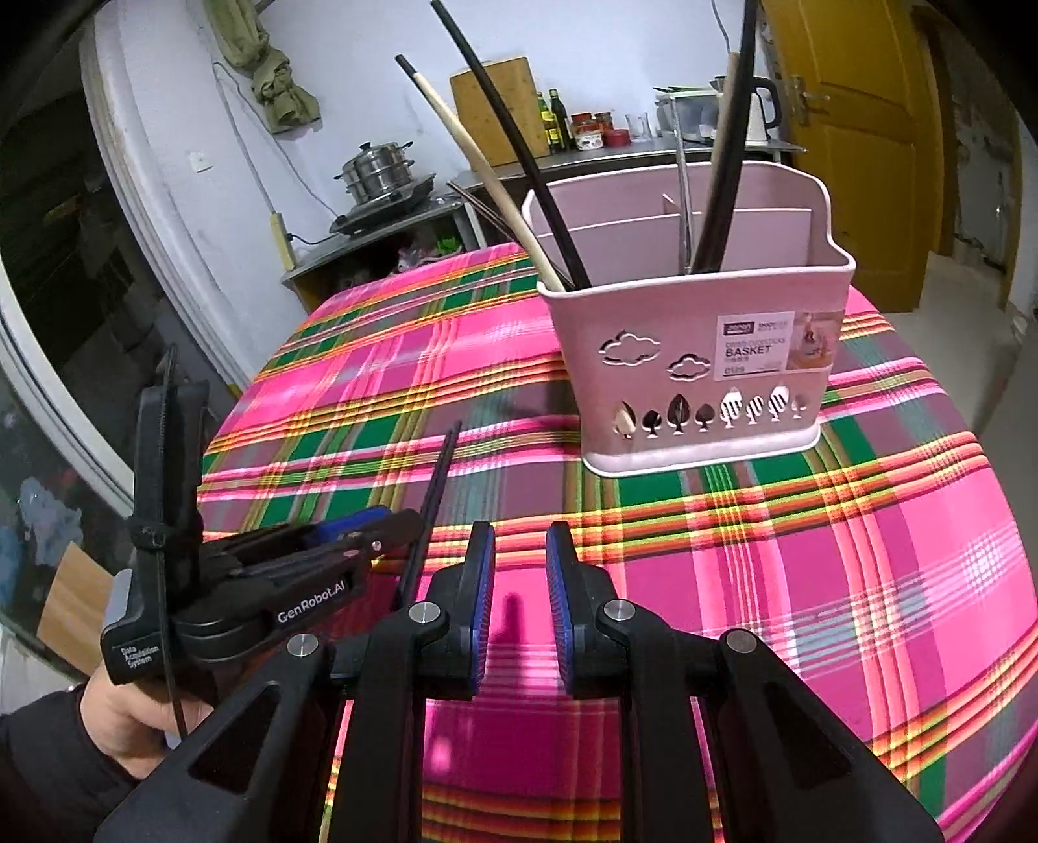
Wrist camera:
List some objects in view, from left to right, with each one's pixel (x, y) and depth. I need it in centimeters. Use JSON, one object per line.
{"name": "dark glass bottle", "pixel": [558, 109], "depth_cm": 110.3}
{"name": "black chopstick", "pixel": [576, 271], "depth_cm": 15.7}
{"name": "glass jar", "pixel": [587, 135], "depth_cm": 111.6}
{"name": "clear drinking glass", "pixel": [638, 125], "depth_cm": 106.3}
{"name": "pink plastic utensil basket", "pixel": [666, 369], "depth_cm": 16.7}
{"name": "black chopstick", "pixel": [711, 249], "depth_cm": 12.5}

